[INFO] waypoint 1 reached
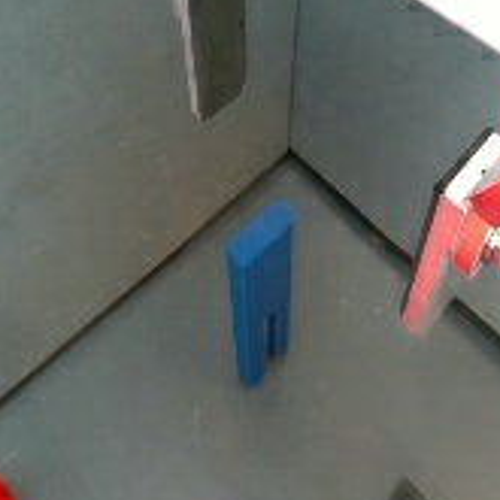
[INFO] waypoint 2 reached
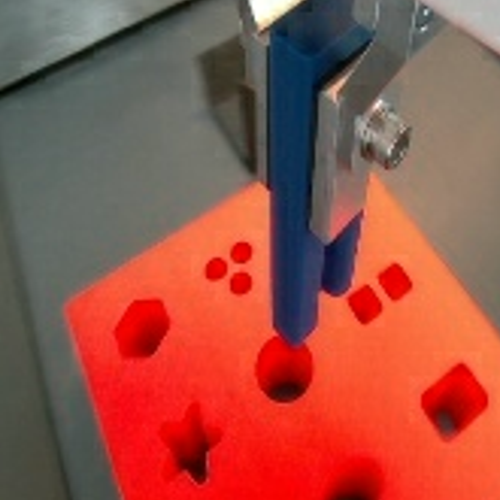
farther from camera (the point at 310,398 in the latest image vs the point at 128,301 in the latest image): The point at 128,301 in the latest image
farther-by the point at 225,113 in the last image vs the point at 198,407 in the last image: 0.19 meters
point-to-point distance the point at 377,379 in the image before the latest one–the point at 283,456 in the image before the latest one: 0.07 meters
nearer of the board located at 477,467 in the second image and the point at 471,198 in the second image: The board located at 477,467 in the second image
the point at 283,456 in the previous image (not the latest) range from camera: 0.29 meters
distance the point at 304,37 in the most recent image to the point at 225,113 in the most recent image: 0.37 meters
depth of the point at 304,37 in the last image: 0.11 meters
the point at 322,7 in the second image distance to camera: 0.12 meters
